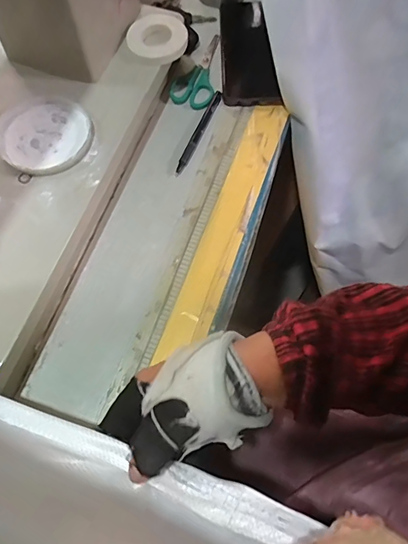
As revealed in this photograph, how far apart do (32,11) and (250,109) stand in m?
0.252

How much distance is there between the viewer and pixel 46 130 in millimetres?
427

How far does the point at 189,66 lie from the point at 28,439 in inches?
18.06

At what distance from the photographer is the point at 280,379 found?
276mm

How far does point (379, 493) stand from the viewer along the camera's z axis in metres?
0.324

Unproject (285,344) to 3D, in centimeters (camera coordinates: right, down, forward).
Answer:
(5.3, 4.8, 28.0)

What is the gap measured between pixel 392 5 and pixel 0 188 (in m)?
0.465

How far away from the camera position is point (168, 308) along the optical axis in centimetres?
41.6

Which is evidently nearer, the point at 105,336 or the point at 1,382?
the point at 1,382

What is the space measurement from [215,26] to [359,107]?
0.709 ft

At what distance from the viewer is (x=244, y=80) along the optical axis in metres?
0.704

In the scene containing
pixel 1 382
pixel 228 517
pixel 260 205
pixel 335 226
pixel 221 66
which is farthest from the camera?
pixel 335 226

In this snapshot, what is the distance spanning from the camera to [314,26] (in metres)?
0.463

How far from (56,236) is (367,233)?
43.8 centimetres

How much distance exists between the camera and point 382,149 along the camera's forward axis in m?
0.566

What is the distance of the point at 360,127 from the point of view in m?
0.550

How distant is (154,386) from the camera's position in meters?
0.277

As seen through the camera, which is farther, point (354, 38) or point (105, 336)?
point (354, 38)

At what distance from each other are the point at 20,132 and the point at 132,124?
0.112 meters

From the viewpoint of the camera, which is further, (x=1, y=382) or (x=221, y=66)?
(x=221, y=66)

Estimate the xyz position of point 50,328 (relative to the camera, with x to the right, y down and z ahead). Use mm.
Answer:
(-150, 55, 414)

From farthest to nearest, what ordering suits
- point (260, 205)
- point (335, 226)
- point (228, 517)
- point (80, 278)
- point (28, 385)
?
point (335, 226) → point (260, 205) → point (80, 278) → point (28, 385) → point (228, 517)

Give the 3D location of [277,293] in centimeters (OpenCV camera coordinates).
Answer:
(22.8, 6.5, 132.2)
